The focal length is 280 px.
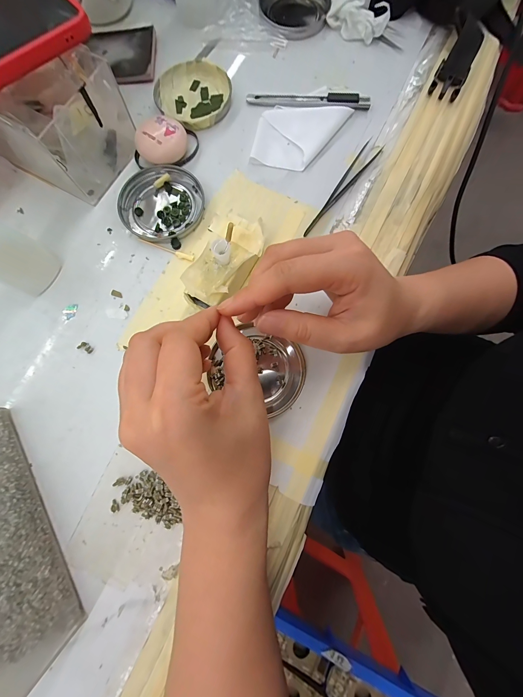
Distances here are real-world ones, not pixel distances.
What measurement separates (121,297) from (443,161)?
33.3 centimetres

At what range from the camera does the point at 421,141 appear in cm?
27.2

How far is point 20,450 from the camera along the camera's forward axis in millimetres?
223

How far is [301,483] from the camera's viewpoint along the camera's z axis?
8.67 inches

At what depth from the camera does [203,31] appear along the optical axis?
0.315 m

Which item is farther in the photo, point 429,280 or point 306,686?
point 306,686

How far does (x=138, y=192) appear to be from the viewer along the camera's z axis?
274 millimetres

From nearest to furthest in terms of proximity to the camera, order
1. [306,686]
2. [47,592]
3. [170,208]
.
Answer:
[47,592]
[170,208]
[306,686]

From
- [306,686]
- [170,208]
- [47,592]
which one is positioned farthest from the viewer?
[306,686]

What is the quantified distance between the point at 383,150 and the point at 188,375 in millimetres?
303

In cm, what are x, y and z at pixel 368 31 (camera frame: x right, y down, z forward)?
(11.6, -34.3, 30.3)

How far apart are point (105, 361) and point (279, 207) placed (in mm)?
214

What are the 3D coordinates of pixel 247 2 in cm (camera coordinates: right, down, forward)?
(-1.6, -39.2, 31.7)

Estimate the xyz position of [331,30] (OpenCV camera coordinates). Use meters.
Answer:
(0.079, -0.357, 0.314)

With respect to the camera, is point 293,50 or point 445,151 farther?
point 293,50

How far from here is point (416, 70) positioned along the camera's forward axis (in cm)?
30.1

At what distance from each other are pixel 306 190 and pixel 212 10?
0.796 feet

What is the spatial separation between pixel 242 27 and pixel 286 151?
0.168 metres

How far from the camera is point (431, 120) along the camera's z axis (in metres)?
0.280

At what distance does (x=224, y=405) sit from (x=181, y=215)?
208 millimetres

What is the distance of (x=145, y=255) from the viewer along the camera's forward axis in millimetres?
261

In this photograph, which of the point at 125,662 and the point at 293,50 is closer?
the point at 125,662

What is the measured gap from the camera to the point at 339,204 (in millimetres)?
271
